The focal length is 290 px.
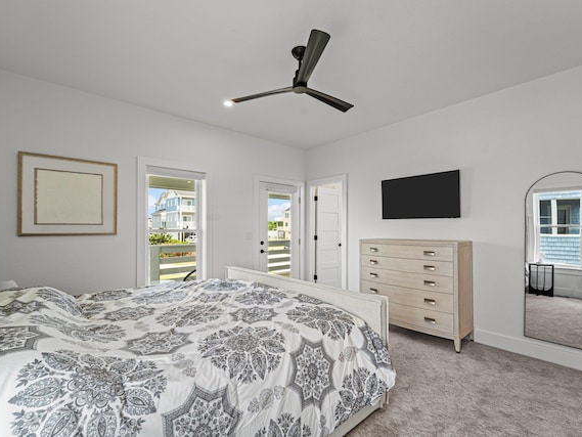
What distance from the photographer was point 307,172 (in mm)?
5094

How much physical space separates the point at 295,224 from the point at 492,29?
3492mm

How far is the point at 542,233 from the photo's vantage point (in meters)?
2.79

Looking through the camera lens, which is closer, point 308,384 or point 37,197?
point 308,384

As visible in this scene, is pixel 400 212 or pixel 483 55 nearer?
pixel 483 55

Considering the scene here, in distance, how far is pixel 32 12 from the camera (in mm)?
1833

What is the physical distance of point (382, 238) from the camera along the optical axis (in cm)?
375

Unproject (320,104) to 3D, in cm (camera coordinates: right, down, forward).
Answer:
(33, -129, 327)

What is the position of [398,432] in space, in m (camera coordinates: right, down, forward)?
(0.64, 1.27, 1.73)

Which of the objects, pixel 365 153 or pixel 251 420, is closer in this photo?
pixel 251 420

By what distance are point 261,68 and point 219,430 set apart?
253 centimetres

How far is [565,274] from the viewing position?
2.70 metres

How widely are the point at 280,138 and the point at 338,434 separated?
3783 mm

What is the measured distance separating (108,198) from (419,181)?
3.58 m

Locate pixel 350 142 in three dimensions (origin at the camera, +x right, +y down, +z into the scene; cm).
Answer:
(91, -116, 445)

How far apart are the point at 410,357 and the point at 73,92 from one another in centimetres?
417

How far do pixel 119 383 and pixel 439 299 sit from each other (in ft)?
9.54

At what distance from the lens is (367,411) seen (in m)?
1.83

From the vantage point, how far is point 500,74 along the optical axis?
8.76ft

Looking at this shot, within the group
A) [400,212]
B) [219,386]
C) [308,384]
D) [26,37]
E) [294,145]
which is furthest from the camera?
[294,145]

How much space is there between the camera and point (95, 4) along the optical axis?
69.6 inches

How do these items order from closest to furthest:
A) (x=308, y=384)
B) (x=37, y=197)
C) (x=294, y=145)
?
(x=308, y=384), (x=37, y=197), (x=294, y=145)

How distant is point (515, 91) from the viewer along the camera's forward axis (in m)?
2.92
